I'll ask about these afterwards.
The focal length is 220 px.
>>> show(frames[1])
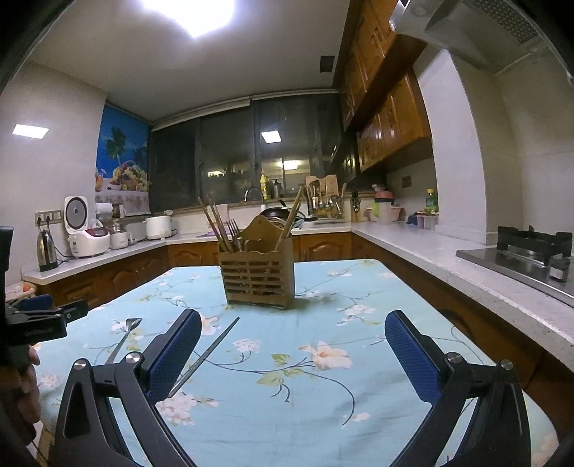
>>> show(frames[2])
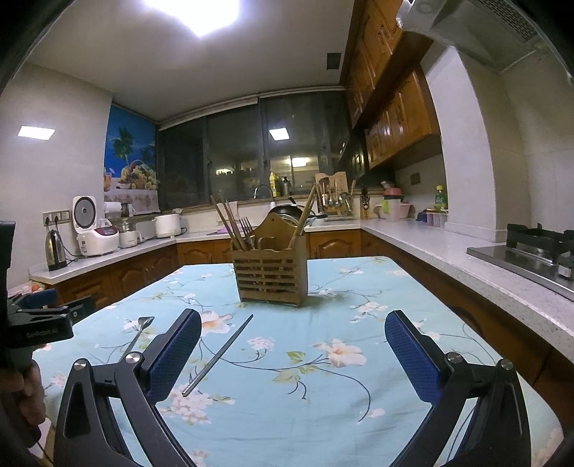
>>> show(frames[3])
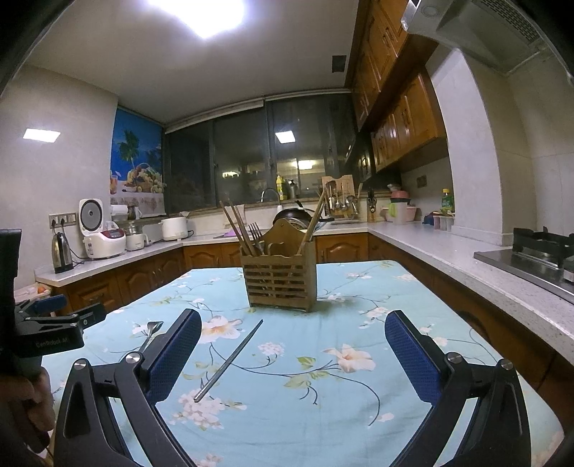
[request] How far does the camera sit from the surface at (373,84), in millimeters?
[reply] 1135mm
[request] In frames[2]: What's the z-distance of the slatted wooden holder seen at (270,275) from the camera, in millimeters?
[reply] 437mm
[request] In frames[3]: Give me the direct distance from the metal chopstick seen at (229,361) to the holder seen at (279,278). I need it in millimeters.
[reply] 201mm
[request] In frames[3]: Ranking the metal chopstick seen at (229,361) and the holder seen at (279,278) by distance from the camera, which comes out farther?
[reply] The holder
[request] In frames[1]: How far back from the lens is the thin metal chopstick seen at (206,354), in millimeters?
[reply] 274mm
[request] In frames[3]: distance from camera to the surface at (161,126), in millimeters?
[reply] 2123mm
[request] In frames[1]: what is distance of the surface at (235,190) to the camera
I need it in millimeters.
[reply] 2181mm
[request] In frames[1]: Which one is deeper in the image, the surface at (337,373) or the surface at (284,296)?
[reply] The surface at (284,296)
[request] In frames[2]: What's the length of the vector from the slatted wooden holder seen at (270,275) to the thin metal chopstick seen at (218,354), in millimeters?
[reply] 199mm
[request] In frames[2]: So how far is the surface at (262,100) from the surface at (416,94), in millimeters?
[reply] 1793mm
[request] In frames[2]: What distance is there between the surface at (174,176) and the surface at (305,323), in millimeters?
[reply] 2549mm
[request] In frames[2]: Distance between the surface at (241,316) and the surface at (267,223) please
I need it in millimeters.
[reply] 210mm
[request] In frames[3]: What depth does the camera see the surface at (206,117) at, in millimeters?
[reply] 2130mm
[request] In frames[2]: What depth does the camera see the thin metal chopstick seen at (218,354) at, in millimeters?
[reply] 275mm
